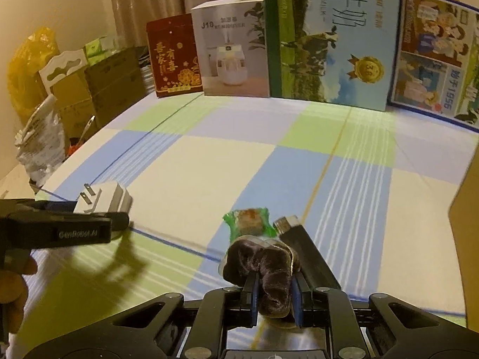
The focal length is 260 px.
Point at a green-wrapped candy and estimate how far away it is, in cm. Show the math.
Position in the image: (249, 223)
Edges: (228, 227), (269, 221)
Size in pixels = √((269 - 228)² + (227 - 221)²) = 41 px
Physical size ≈ 3.7 cm
Distance from the camera = focal length × physical size / size in pixels = 260 × 3.7 / 41 = 23.5 cm
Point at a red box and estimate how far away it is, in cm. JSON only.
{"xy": [174, 60], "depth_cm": 42.8}
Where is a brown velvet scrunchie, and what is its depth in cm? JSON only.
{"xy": [265, 264], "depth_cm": 13.2}
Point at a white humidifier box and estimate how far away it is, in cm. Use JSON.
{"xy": [233, 49], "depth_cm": 38.5}
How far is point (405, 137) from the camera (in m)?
0.344
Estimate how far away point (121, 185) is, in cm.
29.6
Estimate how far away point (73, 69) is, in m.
0.932
